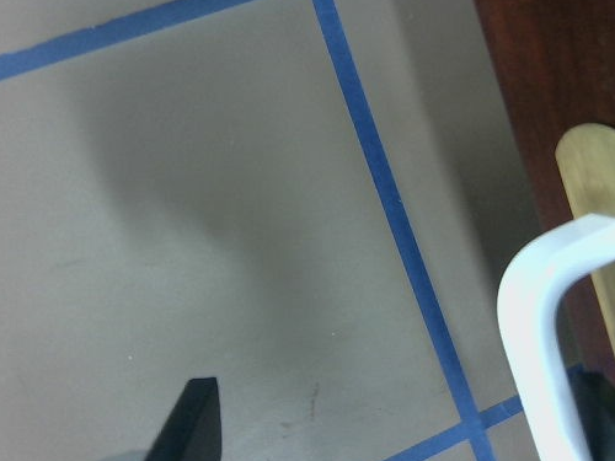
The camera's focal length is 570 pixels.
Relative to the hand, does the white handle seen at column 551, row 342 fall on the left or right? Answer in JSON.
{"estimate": "right"}
